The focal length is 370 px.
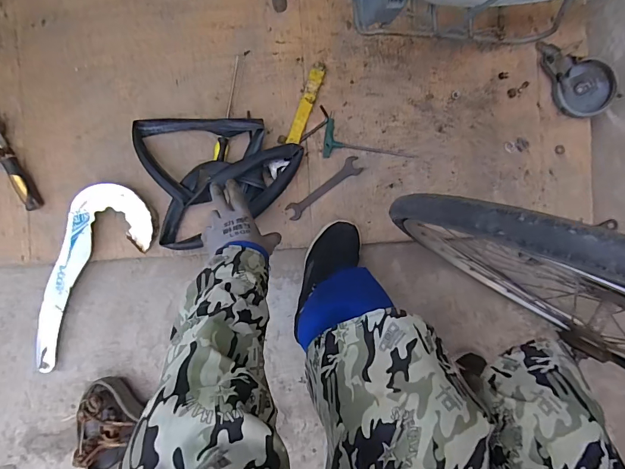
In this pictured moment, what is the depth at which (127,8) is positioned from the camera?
2.472 feet

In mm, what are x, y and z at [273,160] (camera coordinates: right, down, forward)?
(-77, -144, 736)

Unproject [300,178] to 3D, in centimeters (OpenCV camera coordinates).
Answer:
(-2.4, -11.3, 76.2)

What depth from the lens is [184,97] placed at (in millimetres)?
768

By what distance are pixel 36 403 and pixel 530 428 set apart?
953 mm

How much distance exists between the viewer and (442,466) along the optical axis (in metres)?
0.295

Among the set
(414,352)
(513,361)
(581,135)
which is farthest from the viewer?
(581,135)

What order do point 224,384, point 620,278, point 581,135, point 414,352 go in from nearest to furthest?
point 620,278, point 224,384, point 414,352, point 581,135

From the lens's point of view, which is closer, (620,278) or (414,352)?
(620,278)

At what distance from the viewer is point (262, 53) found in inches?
29.47

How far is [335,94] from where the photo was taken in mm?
746

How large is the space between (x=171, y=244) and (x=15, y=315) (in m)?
0.397

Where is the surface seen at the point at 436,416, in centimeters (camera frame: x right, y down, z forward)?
(10.2, 15.0, 30.9)

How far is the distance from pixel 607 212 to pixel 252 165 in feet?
2.373

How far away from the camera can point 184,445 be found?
273 millimetres

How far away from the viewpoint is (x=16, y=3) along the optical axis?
29.75 inches

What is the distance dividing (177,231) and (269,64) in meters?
0.385

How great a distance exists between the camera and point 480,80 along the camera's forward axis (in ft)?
2.391

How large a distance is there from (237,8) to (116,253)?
1.816 feet

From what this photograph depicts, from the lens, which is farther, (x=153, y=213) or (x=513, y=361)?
(x=153, y=213)

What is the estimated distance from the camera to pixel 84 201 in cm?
73.6

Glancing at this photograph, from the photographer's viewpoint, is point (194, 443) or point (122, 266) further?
point (122, 266)

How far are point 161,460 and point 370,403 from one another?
0.583 feet
